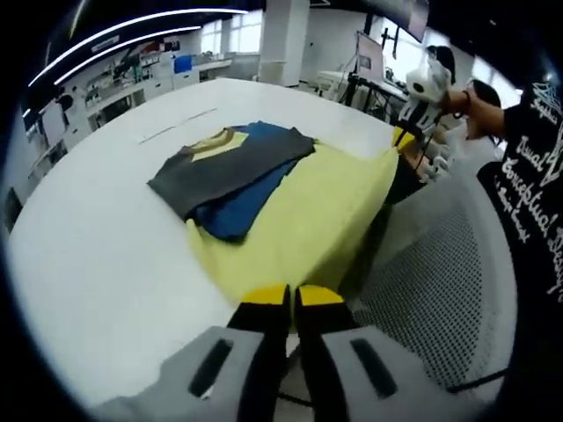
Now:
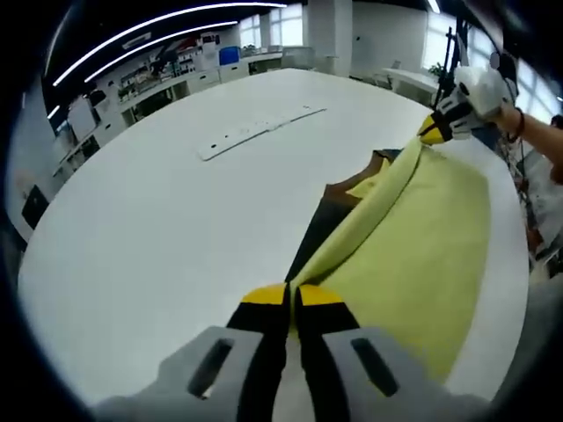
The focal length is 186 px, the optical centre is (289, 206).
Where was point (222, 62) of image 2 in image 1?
[176, 71]
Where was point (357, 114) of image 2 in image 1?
[236, 109]
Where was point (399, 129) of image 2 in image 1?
[263, 114]
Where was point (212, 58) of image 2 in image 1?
[167, 66]
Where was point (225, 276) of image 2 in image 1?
[133, 182]
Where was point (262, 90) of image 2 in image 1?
[188, 99]
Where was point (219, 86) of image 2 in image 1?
[163, 97]
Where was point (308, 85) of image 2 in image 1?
[221, 93]
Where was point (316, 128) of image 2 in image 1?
[200, 121]
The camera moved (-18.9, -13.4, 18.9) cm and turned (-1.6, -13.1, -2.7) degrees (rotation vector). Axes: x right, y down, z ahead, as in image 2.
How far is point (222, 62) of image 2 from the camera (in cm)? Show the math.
In image 1: (176, 71)
Lens distortion: too large to triangulate
Depth by eye ~ 172.0 cm
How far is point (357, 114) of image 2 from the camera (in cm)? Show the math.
In image 1: (236, 109)
Lens distortion: too large to triangulate
Depth by eye ~ 36.7 cm
